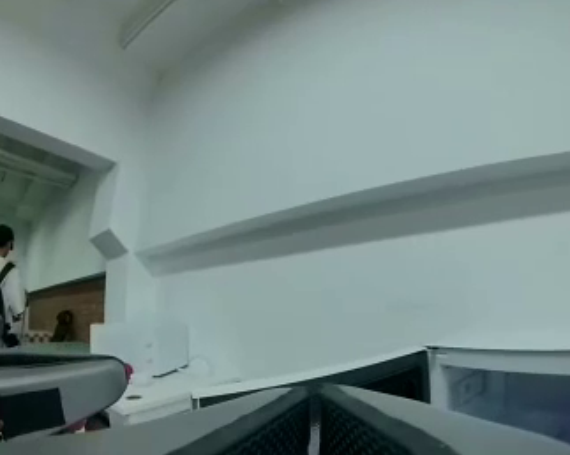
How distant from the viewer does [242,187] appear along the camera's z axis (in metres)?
1.256

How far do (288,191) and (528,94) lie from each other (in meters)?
0.975

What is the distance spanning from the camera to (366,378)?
0.324m

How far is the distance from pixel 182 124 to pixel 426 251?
65.69 inches

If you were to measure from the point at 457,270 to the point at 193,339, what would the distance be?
139.6cm

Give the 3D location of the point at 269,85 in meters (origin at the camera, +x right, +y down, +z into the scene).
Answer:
(-0.095, -0.750, 1.350)

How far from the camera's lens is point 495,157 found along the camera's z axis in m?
0.689

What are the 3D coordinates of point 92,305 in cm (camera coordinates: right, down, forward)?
(-196.6, 74.4, 237.6)

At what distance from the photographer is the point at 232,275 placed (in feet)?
4.498

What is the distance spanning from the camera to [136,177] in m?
1.834

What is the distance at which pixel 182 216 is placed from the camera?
1476mm

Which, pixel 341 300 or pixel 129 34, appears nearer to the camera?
pixel 341 300

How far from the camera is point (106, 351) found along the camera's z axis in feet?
3.911

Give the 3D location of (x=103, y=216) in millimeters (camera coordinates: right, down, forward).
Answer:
(-1267, -99, 1719)

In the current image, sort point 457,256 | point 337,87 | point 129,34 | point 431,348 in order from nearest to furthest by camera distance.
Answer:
point 431,348
point 457,256
point 337,87
point 129,34

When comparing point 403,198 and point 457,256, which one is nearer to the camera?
point 457,256

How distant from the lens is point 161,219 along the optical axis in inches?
62.84

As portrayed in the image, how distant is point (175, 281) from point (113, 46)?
1.974 metres

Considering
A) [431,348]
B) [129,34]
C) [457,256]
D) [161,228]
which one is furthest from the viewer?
[129,34]

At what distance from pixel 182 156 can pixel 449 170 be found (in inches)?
57.73

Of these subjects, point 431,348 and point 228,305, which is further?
point 228,305

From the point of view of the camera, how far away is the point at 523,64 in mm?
682

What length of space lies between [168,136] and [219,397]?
6.316 feet
